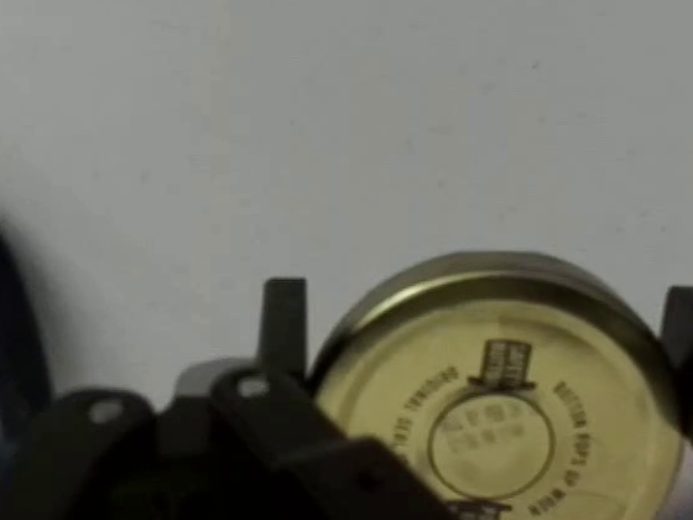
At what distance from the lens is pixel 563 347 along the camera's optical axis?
148 millimetres

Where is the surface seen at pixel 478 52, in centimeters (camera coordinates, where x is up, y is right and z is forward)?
(6.1, 3.9, 26.7)

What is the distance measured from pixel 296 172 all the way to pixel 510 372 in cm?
13.3

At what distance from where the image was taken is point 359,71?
10.37 inches

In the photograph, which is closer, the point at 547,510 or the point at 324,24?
the point at 547,510

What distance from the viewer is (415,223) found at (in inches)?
10.89

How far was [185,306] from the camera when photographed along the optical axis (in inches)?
10.70

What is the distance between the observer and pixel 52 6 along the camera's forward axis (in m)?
0.246

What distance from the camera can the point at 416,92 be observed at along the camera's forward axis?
0.267 metres

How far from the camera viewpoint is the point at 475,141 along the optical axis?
274 millimetres

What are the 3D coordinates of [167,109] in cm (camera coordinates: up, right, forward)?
(4.3, -5.1, 25.7)

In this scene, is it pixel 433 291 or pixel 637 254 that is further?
pixel 637 254

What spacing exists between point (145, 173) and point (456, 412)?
142 mm

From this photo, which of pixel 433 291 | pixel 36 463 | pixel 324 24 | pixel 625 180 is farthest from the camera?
pixel 625 180

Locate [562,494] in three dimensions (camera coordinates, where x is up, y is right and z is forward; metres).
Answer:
(-0.039, 0.036, 0.154)

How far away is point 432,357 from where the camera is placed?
0.149m

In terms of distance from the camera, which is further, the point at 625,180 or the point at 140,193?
the point at 625,180

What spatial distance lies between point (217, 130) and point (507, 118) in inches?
3.43

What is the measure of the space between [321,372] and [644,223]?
17.0 cm

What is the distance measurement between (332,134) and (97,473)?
177mm

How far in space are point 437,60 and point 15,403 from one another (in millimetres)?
151

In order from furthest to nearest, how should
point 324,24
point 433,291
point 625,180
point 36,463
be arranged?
point 625,180 → point 324,24 → point 433,291 → point 36,463

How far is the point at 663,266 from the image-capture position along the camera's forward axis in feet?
0.959
